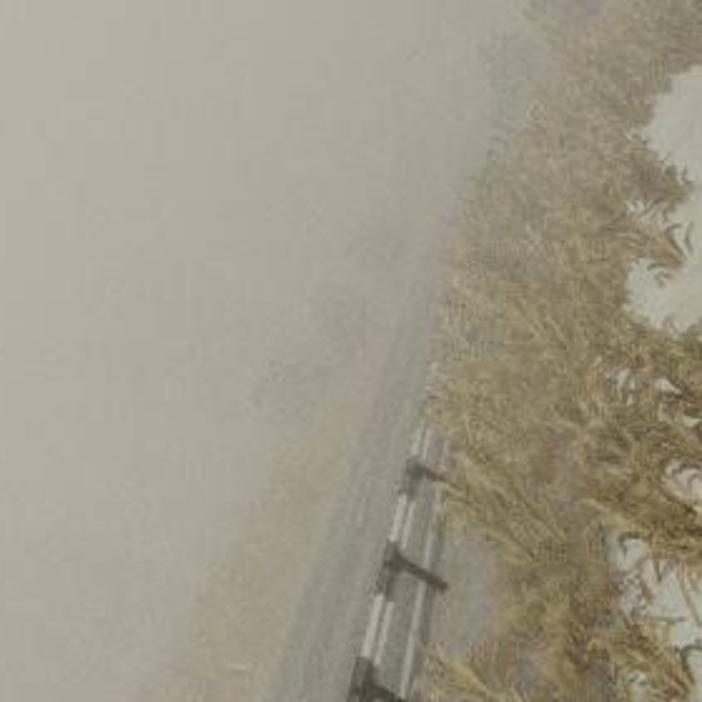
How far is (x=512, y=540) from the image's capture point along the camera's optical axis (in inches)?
349

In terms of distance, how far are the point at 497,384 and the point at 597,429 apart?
2570mm

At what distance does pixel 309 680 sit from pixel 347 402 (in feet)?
54.1

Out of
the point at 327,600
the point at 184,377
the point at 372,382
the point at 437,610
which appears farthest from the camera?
the point at 184,377

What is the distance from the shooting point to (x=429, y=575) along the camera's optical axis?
38.3 ft

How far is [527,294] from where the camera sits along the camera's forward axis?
1166 centimetres

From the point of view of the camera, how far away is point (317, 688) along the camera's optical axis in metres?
14.1

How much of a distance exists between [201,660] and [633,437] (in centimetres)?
2225

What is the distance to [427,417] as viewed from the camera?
39.3 ft

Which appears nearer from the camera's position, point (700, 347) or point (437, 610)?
point (700, 347)

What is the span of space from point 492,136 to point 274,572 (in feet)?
57.3

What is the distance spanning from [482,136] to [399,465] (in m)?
26.8

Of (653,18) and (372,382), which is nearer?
(653,18)

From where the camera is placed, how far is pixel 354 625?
14.0 meters

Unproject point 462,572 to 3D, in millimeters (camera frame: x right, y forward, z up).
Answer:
(1529, 11531, -2930)

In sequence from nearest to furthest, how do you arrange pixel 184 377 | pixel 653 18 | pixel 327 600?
pixel 653 18 < pixel 327 600 < pixel 184 377

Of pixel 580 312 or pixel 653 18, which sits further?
pixel 653 18

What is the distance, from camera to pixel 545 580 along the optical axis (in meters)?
8.61

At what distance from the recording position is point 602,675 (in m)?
7.56
